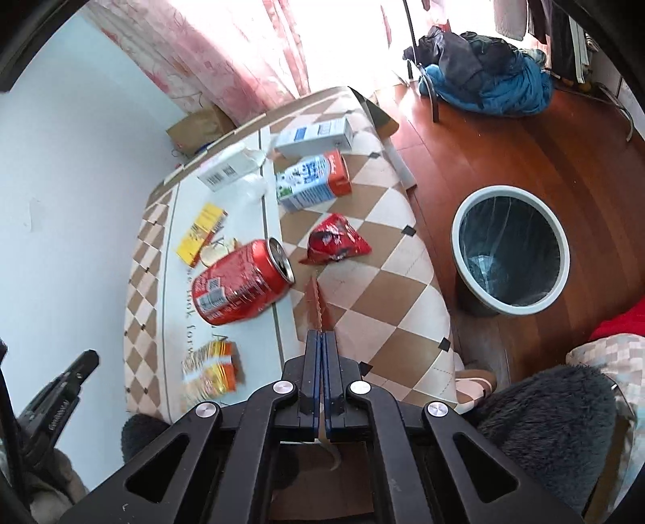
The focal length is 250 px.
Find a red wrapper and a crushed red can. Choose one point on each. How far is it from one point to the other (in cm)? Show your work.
Red wrapper: pixel (337, 244), depth ≈ 23.9 cm
Crushed red can: pixel (238, 282), depth ≈ 23.6 cm
Difference in the image plane ≈ 10.3 cm
Depth difference = 23.9 − 23.6 = 0.3 cm
Distance = √(difference in the image plane² + depth difference²) = √(10.3² + 0.3²) = 10.3 cm
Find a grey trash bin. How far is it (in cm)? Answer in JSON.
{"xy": [510, 250], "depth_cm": 48.5}
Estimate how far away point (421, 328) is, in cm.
21.2
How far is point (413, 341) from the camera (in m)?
0.211
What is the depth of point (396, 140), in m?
0.834
